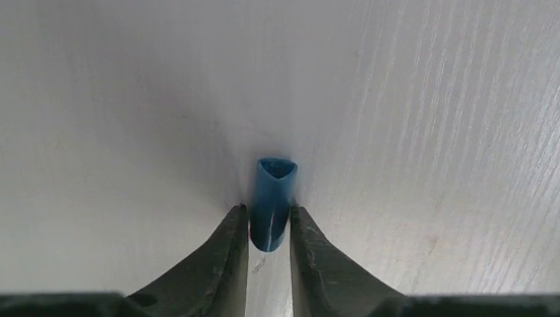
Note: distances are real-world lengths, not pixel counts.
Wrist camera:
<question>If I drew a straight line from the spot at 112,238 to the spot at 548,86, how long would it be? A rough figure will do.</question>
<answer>15cm</answer>
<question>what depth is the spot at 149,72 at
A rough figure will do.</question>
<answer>13cm</answer>
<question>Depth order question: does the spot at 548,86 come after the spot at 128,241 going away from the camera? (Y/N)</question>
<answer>N</answer>
